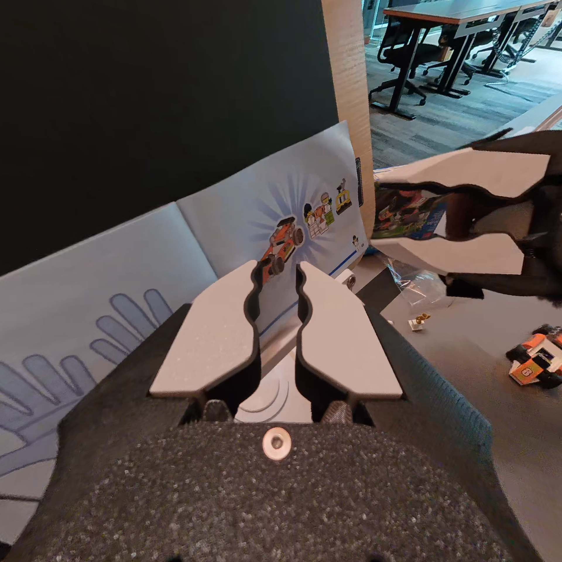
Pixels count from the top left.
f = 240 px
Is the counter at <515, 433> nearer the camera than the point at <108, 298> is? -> Nope.
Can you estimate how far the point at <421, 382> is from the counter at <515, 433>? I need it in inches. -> 13.8 in.
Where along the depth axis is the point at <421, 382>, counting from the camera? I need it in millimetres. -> 66 mm.
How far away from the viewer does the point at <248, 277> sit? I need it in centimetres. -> 11.0 cm.
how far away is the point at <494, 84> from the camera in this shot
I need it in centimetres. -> 326.3 cm.
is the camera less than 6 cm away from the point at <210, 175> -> Nope.
